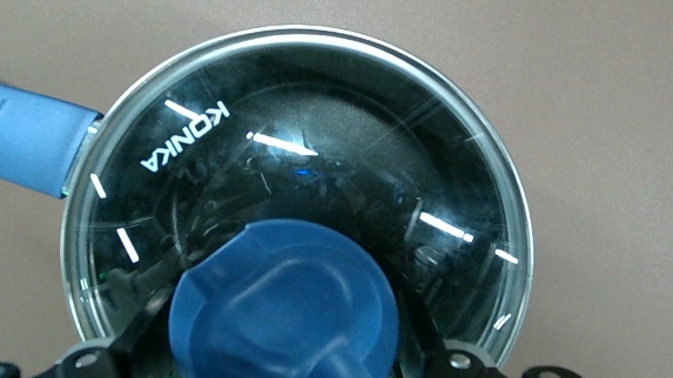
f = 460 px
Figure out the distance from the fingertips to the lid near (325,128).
Close to 6.6 cm.
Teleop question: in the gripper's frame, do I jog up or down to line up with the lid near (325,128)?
It's up in the gripper's frame.
